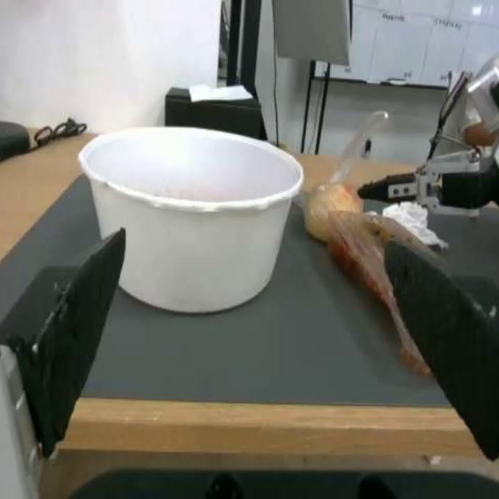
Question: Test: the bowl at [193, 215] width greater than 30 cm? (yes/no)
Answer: No

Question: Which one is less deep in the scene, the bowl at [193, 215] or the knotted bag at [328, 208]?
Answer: The bowl

